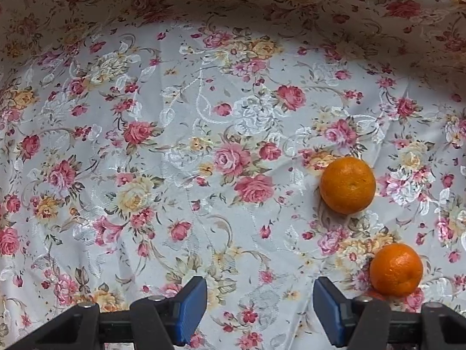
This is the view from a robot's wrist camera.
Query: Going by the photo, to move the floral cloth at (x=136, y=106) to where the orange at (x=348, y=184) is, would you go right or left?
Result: right
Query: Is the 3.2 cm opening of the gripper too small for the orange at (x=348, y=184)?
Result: Yep.
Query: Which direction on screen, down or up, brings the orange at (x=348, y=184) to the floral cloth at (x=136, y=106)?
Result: up
